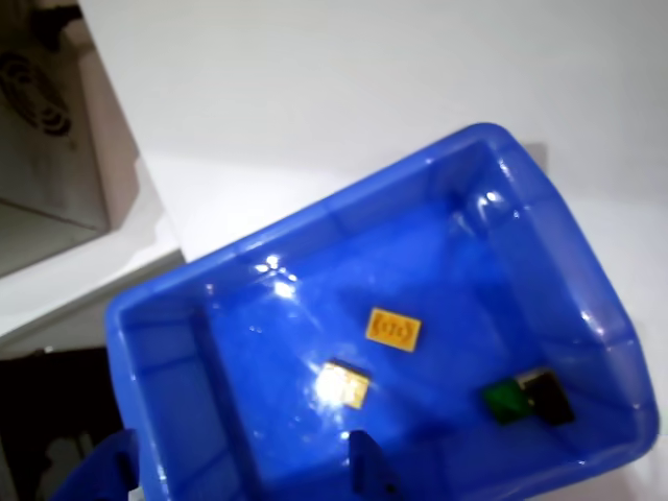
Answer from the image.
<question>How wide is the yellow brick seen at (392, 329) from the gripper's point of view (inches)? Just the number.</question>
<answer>0.7</answer>
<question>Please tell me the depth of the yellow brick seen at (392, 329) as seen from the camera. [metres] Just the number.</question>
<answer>0.205</answer>
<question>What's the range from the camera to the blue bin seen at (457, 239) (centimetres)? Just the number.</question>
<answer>20.6</answer>
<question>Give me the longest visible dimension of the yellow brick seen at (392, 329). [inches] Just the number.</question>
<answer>1.1</answer>
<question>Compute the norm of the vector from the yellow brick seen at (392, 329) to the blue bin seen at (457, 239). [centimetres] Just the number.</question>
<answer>6.3</answer>
